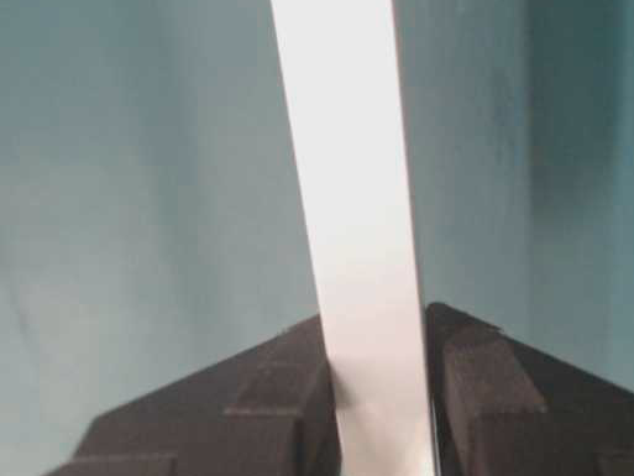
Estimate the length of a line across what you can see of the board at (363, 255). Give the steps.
Actual size: about 1.5 cm
Edges: (312, 261), (414, 251)
Apparent size = sqrt((414 - 312)^2 + (261 - 251)^2) = 102 px
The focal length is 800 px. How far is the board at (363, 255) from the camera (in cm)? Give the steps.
Distance = focal length * actual size / apparent size = 800 * 1.5 / 102 = 11.8 cm
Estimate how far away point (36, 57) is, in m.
0.293
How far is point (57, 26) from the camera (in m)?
0.288
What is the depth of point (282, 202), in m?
0.318
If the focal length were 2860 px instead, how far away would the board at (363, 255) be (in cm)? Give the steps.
Distance = focal length * actual size / apparent size = 2860 * 1.5 / 102 = 42.1 cm
